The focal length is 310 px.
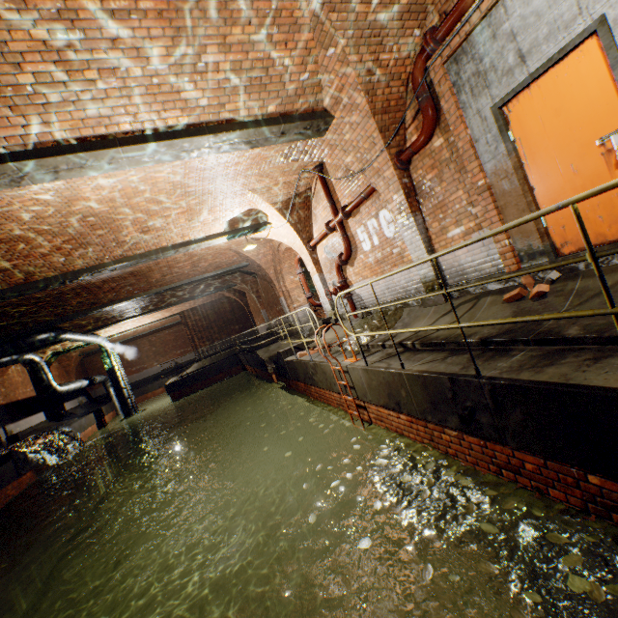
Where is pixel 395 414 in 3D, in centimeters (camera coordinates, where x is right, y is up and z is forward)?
(138, -169, 493)

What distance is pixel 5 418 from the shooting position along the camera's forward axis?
15.2 metres

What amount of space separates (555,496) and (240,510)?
12450 mm

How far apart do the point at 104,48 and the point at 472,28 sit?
4.44 metres

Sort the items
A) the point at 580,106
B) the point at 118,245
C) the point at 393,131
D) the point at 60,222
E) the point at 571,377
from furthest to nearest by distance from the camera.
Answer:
the point at 118,245
the point at 60,222
the point at 393,131
the point at 580,106
the point at 571,377

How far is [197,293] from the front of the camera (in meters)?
18.4

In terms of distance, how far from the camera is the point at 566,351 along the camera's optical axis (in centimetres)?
293

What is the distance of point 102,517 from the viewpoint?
15102mm

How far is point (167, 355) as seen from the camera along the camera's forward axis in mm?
31203

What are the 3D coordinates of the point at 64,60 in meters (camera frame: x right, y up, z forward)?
(-2.60, 2.64, 3.28)

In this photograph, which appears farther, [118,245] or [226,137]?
[118,245]

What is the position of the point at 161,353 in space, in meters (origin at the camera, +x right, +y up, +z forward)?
(-14.80, -4.51, 31.06)

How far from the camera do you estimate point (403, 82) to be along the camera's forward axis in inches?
205

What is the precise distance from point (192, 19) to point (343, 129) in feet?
9.95

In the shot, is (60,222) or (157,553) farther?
(157,553)

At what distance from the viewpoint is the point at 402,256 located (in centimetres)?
686

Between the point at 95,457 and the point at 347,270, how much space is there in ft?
62.1

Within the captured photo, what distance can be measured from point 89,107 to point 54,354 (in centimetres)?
2200

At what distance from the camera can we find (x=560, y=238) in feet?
13.1

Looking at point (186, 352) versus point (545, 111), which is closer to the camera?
point (545, 111)

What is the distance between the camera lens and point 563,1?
3.23 metres

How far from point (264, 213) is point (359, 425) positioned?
22.2ft

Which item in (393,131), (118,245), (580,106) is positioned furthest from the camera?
(118,245)
